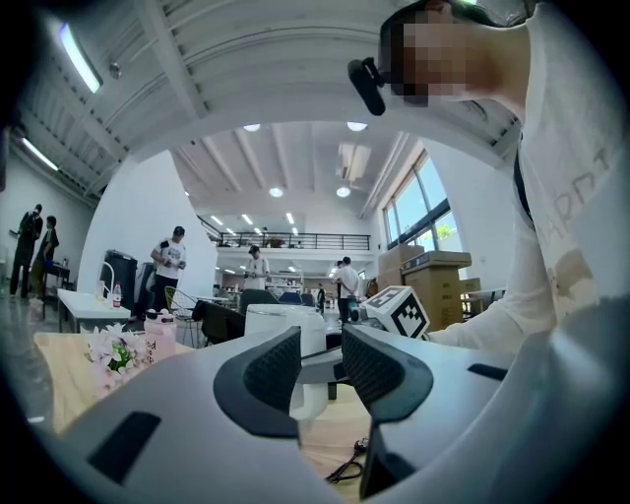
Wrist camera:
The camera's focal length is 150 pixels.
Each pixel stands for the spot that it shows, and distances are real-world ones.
point-to-point distance the spot at (388, 283)–the spot at (278, 249): 5.27 metres
depth of the spot at (309, 265): 6.97 metres
the spot at (401, 274) depth value: 2.02 metres
the spot at (220, 191) distance from the spot at (309, 265): 6.55 metres
the spot at (228, 154) camera distance: 5.07 metres
point-to-point distance the spot at (327, 239)–the spot at (401, 274): 5.17 metres
